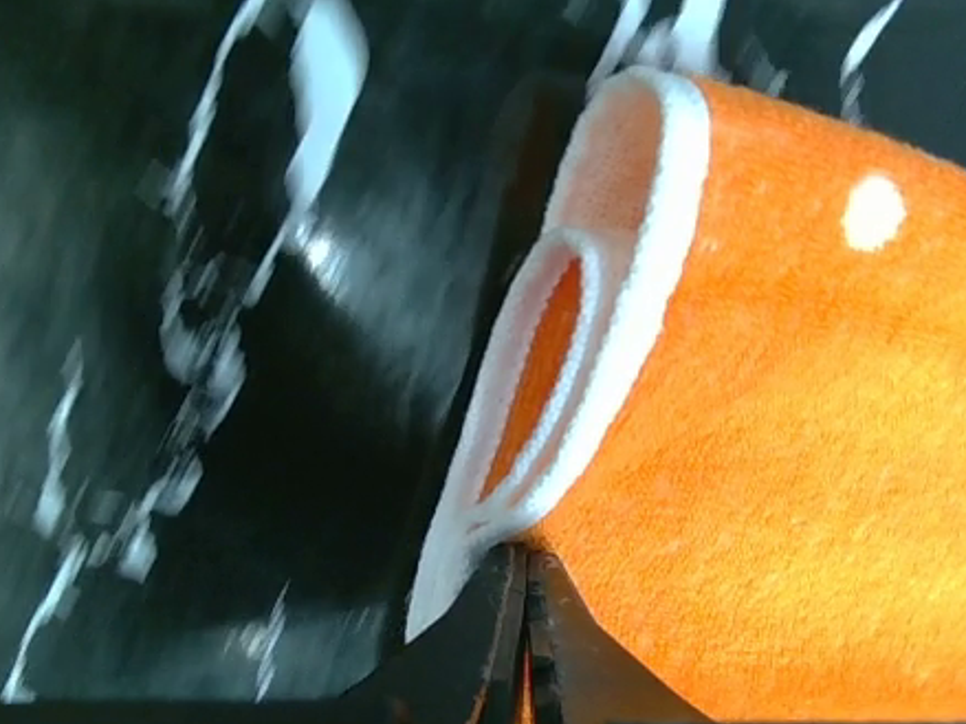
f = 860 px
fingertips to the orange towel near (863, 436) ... 7.0 centimetres.
